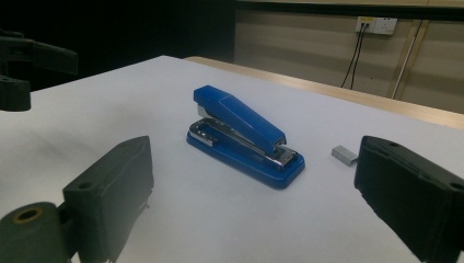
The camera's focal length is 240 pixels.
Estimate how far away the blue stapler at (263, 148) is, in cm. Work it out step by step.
Real span ≈ 12.9 cm
Opposite edges: (199, 113), (302, 169)
Span in pixels = √((302 − 199)² + (169 − 113)²) = 117 px
Depth = focal length × real span / span in pixels = 240 × 12.9 / 117 = 26.5 cm
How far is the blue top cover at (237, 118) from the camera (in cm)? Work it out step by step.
Real span ≈ 2.6 cm
Opposite edges: (232, 127), (246, 106)
Span in pixels = √((246 − 232)² + (127 − 106)²) = 25 px
Depth = focal length × real span / span in pixels = 240 × 2.6 / 25 = 25.0 cm
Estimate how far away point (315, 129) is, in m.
0.295
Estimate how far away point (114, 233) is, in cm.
6.6
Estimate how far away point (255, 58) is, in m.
1.627
